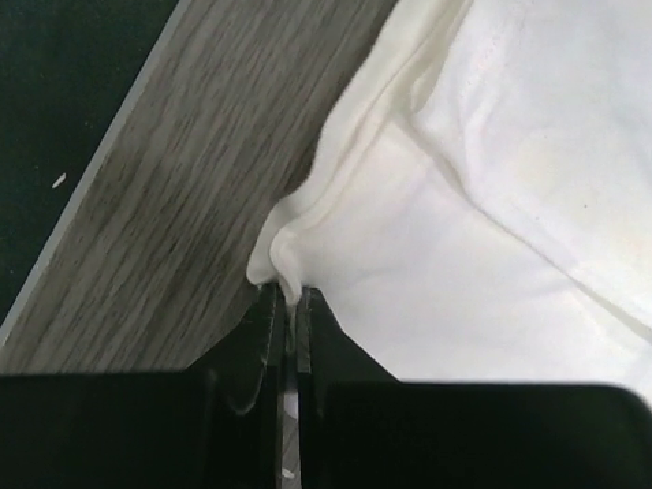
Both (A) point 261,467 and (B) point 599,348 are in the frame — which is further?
(B) point 599,348

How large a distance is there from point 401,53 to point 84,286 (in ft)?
0.339

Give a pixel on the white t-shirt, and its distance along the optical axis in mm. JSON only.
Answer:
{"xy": [547, 155], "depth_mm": 177}

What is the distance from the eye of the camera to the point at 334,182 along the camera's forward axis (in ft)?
0.478

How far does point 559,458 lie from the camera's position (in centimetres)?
3.2

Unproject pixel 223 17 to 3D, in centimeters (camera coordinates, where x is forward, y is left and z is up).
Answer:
(12.7, 2.5, 5.5)

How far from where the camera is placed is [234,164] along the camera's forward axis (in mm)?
139

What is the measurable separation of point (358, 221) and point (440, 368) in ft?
0.224

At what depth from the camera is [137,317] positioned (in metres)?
0.138

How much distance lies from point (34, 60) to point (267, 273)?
7.6 centimetres

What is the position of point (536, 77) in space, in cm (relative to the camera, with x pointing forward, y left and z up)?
(16.6, -6.5, 5.2)

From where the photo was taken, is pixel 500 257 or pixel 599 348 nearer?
pixel 500 257

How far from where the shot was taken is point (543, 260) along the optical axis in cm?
19.3

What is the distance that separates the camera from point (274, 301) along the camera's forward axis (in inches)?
5.09

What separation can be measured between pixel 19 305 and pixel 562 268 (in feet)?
0.571

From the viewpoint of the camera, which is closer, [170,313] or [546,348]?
[170,313]

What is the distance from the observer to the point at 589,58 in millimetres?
177

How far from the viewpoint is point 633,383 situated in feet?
0.814
